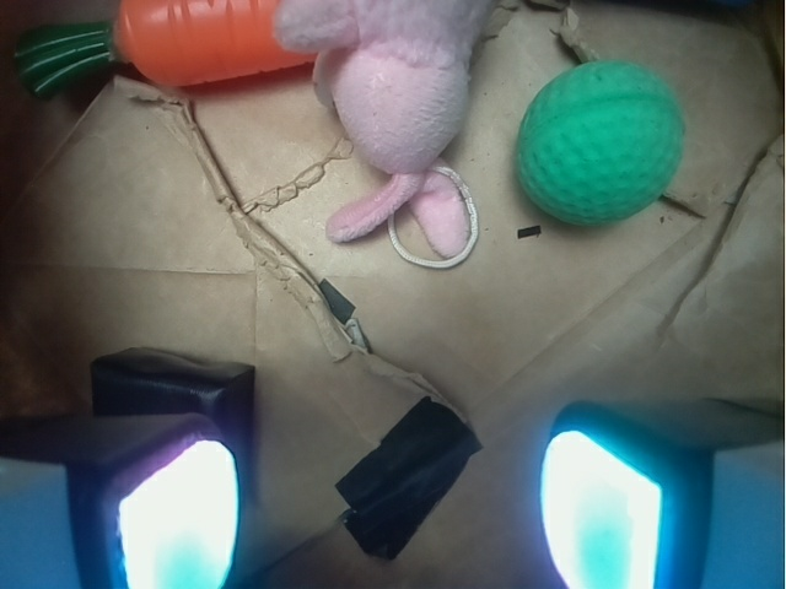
(1) If the photo were cut along a vertical line running between the pink plush toy and the green ball, which piece would hold the pink plush toy, the right or left one?
Solution: left
(2) Wiping the photo from its right edge toward its left edge, which gets reached sooner, the green ball or the pink plush toy?
Solution: the green ball
(3) Which side of the frame, left or right, holds the orange carrot?
Solution: left
